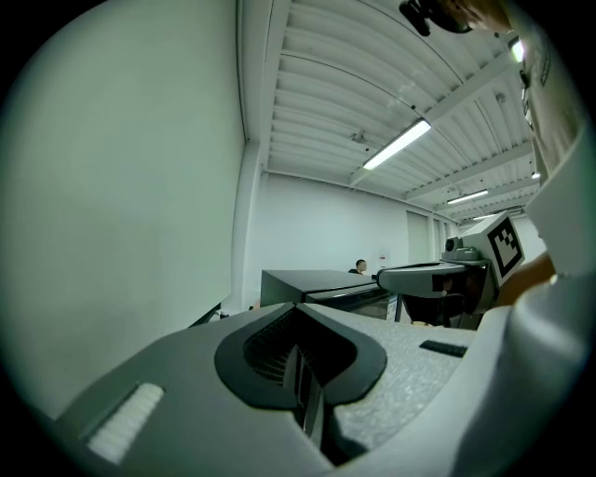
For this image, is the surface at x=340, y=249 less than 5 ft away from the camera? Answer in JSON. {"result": false}
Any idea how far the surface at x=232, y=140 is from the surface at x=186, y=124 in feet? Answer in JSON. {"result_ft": 2.5}
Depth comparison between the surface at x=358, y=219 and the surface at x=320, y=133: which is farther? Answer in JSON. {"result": "surface at x=358, y=219"}
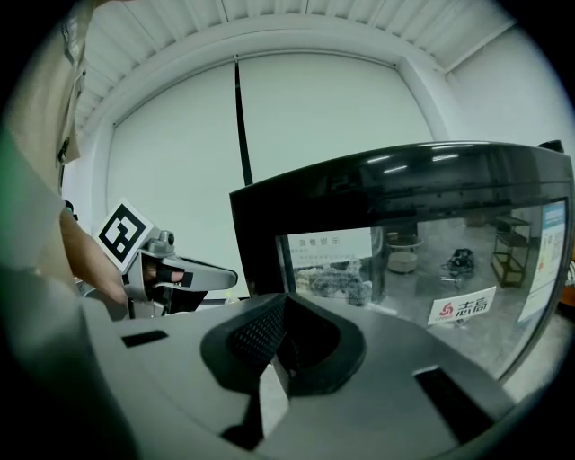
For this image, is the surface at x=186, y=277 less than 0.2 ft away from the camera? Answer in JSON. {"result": false}
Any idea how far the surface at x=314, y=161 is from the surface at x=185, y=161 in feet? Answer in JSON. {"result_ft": 3.0}
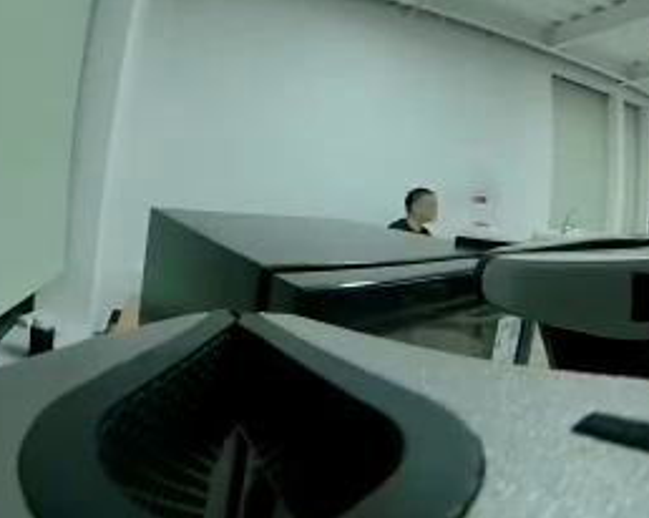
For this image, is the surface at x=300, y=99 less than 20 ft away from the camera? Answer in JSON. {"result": true}
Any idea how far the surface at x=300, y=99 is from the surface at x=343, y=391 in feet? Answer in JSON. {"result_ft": 9.1}
